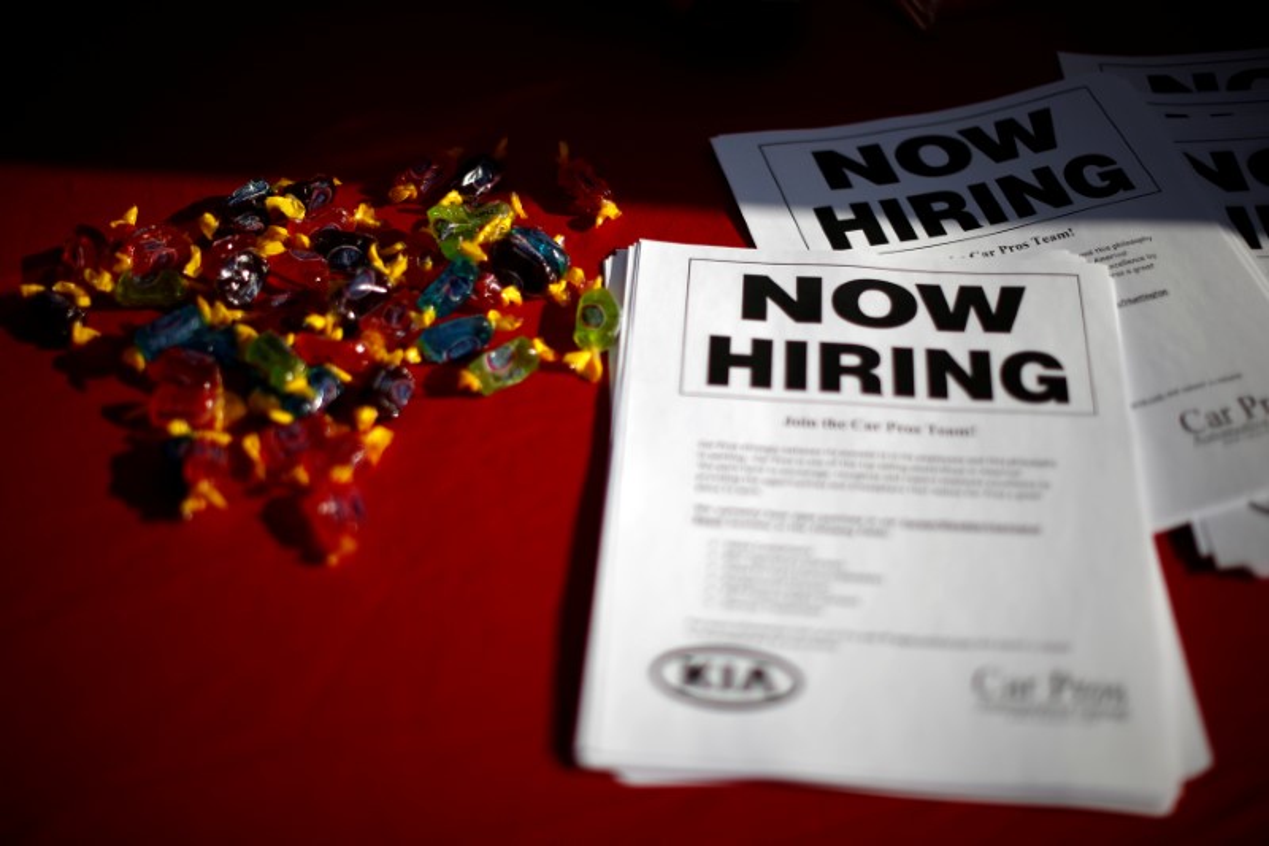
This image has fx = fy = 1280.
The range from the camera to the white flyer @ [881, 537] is 48.1 centimetres.
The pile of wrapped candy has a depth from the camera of 53.8 centimetres.
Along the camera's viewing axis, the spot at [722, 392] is 52.1 centimetres out.
